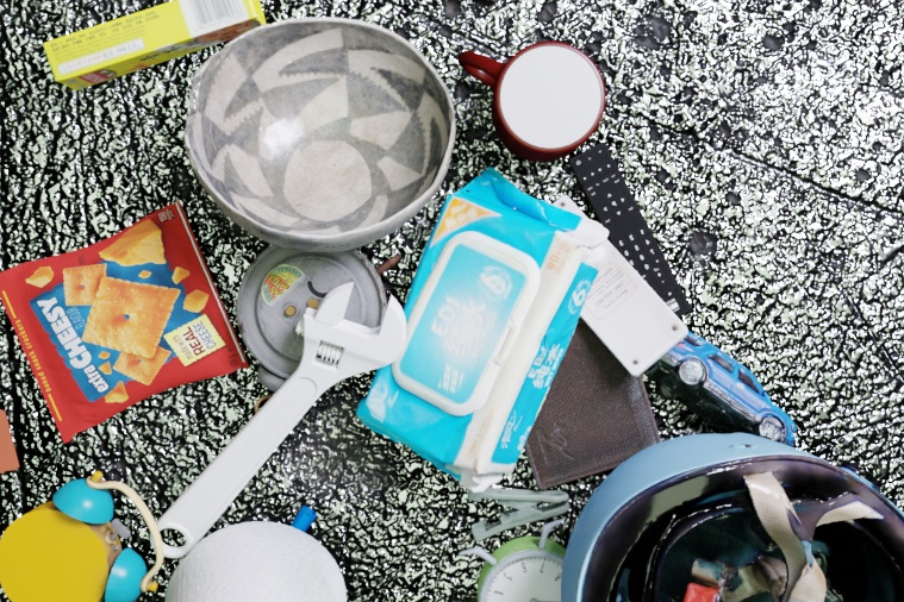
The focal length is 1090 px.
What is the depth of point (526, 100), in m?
0.717
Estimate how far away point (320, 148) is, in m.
0.707
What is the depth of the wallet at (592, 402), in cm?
79.9
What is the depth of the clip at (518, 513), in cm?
80.8
